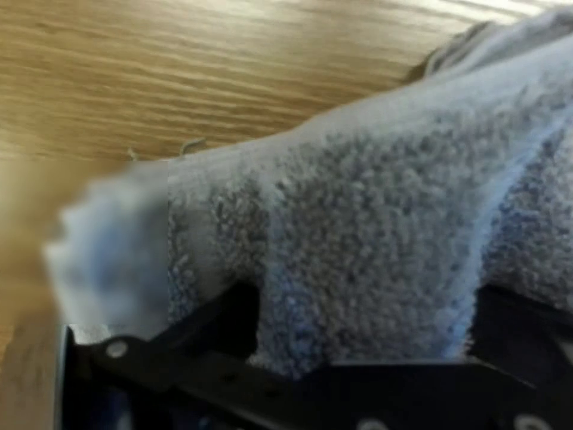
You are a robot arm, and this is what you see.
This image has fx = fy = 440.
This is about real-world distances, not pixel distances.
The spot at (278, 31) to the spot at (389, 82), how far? Approximately 3.9 centimeters.
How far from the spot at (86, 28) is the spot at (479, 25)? Approximately 12.0 centimeters.
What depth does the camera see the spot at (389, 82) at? Approximately 14.0 centimeters.
